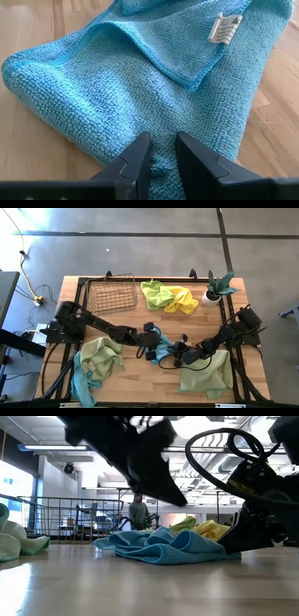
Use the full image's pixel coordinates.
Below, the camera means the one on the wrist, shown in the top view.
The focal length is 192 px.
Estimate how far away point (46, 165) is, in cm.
10.3
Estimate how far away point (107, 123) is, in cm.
10.8
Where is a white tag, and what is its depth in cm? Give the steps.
Location: (223, 26)
Edges: (213, 23), (234, 32)
Size in the image = √((234 − 213)² + (32 − 23)²) = 23 px
Actual size ≈ 1.7 cm
Depth = focal length × actual size / size in the image = 192 × 1.7 / 23 = 14.2 cm
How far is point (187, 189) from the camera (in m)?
0.088
